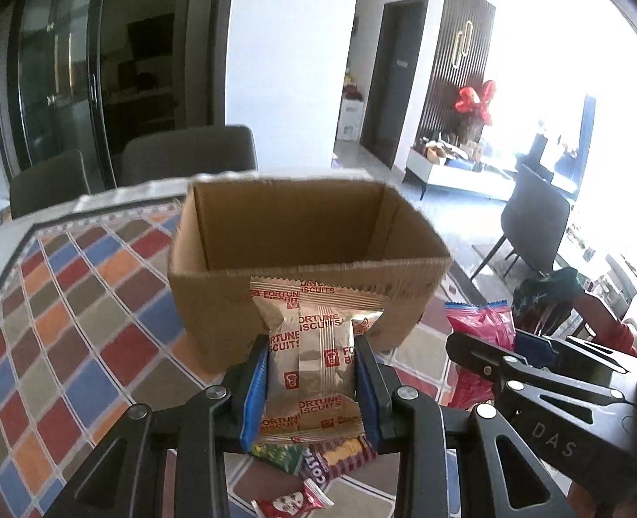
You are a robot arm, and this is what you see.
> I need to know: is the point at (444, 400) over 10 centimetres from the camera?
yes
> From this vantage point, how far off is the point at (150, 147)? Roughly is fine. Don't use digits.
fifty-six centimetres
> i need the depth for the point at (499, 374)
Roughly is fine. Don't use digits.
ten centimetres
> The point at (115, 100) and the point at (499, 374): distance? Roughly is fine. Don't use digits.
three hundred seventy-eight centimetres
> Do you think the point at (196, 61) or the point at (115, 100) is closer to the camera?
the point at (196, 61)
> What is the depth value of the point at (305, 159)? Roughly is fine. Don't use digits.
one hundred forty-six centimetres
> Compute the depth of the point at (87, 203) in camera coordinates. Roughly is fine. Don't use digits.
forty-nine centimetres
> Please determine how far apart the point at (150, 147) and the point at (305, 159) are. Roughly is fine. Don't use digits.
one hundred centimetres
